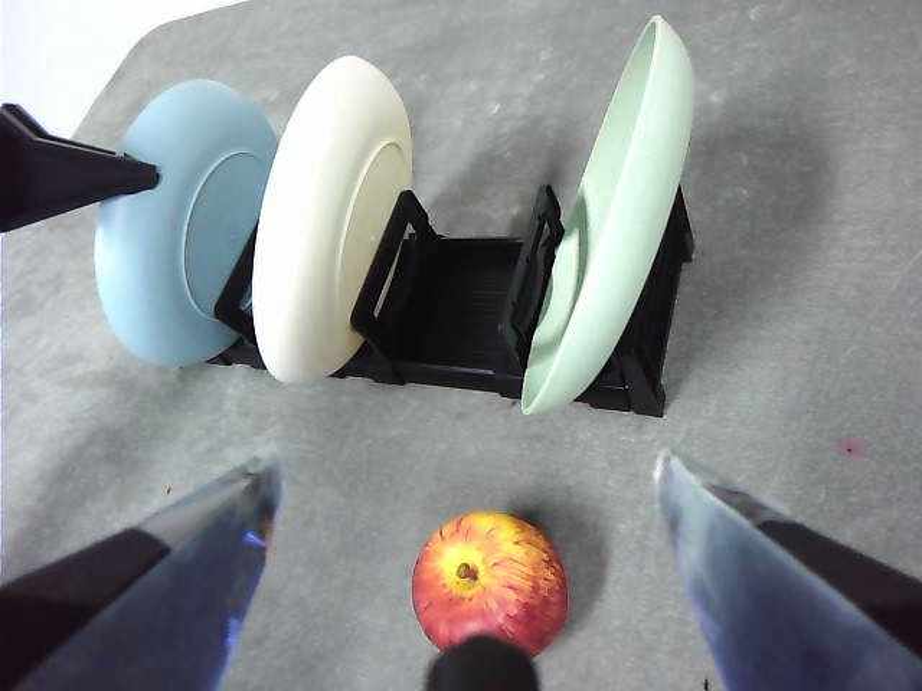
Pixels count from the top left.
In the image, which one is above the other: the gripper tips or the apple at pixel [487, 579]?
the gripper tips

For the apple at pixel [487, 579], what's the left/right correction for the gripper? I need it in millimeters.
right 7 millimeters

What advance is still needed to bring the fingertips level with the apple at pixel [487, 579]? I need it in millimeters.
123 millimeters

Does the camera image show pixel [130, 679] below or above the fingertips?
below

